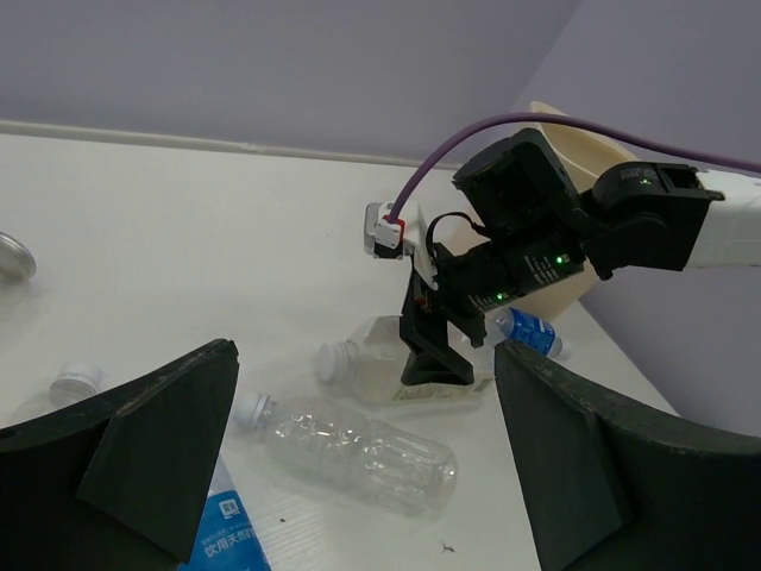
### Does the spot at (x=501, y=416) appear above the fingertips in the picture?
No

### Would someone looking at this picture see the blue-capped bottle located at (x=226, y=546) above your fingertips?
No

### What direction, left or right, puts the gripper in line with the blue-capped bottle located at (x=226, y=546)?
Left

